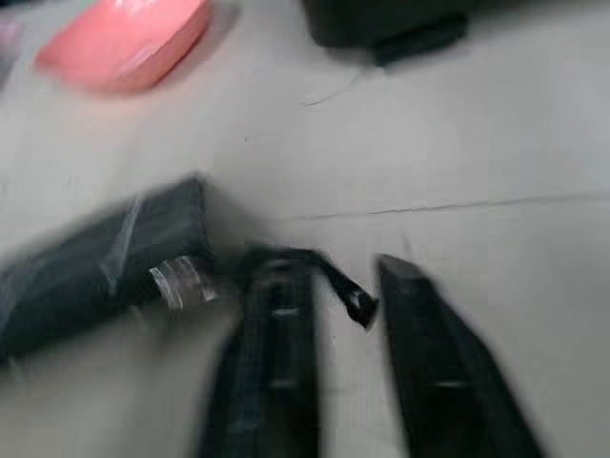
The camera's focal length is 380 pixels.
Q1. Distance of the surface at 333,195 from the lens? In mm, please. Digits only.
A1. 203

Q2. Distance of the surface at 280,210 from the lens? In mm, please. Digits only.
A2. 205

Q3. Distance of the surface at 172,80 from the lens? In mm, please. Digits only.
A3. 321

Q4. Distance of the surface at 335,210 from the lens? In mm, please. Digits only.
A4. 196

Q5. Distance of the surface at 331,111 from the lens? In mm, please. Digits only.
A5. 241

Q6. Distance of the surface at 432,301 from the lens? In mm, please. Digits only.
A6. 74

